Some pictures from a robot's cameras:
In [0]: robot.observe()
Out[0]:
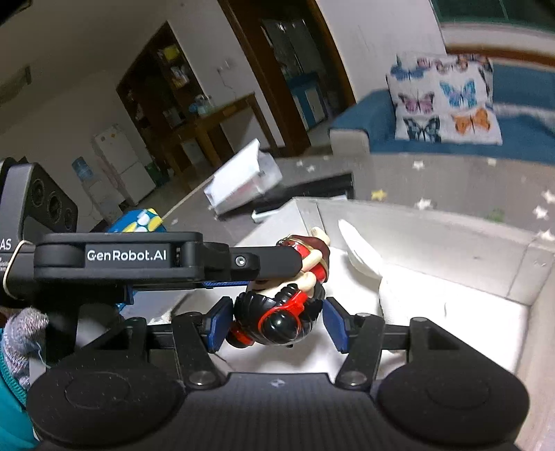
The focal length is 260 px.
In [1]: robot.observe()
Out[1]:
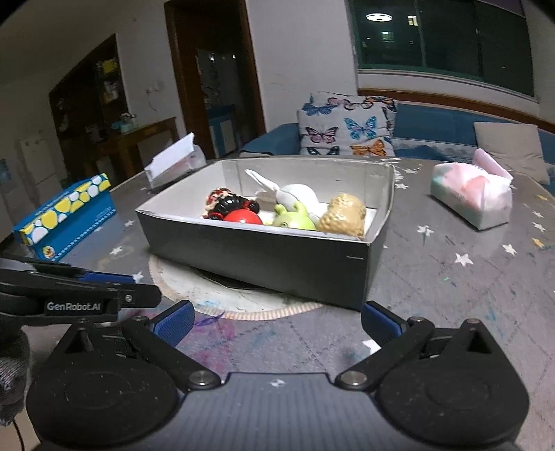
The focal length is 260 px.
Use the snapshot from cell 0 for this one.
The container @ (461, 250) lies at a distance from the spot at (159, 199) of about 378.3 cm.
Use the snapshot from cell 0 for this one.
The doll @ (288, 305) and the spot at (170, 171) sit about 430.1 cm from each other.
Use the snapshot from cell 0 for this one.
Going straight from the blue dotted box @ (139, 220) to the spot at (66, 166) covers 431.9 cm.
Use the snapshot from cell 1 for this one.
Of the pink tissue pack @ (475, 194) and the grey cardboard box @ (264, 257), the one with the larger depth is the pink tissue pack.
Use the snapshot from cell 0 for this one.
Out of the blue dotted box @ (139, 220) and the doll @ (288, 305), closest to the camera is the doll.
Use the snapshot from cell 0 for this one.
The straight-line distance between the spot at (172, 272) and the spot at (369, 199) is 32.1 cm.
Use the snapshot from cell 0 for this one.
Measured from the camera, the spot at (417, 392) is 4.5 cm away.
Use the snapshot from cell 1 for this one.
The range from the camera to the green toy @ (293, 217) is 24.5 cm.
